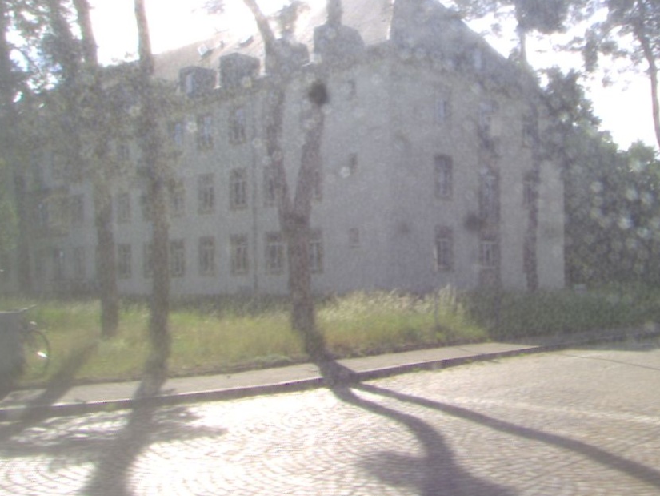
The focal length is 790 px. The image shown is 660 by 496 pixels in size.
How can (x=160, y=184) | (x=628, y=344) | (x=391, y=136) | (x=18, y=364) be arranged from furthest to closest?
(x=391, y=136)
(x=628, y=344)
(x=160, y=184)
(x=18, y=364)

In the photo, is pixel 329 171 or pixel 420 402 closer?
pixel 420 402

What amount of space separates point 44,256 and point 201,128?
67.1ft

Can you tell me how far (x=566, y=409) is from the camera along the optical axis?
9.17 metres

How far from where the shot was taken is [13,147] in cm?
2050

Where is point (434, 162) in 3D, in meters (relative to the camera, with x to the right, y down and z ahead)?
(5.32, -4.11, 39.30)

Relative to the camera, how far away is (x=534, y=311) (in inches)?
878

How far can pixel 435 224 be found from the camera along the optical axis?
39166 mm

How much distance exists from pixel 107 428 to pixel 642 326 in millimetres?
20187

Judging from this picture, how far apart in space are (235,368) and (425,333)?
588cm

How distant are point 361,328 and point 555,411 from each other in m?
8.27

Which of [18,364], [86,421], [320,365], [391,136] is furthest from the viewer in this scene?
[391,136]

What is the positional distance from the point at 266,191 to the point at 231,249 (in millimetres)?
4223

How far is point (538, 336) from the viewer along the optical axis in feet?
66.8

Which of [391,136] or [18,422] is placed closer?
[18,422]

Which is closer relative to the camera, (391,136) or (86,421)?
(86,421)

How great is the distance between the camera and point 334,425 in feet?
27.2

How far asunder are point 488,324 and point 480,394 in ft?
30.9

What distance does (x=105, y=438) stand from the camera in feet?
26.2

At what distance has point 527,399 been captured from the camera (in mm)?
10047

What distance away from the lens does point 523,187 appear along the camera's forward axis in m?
45.1

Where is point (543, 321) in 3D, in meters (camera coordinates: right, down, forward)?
(5.99, 1.97, 21.47)

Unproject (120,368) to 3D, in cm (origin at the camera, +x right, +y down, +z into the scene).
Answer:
(-335, 189, 1305)
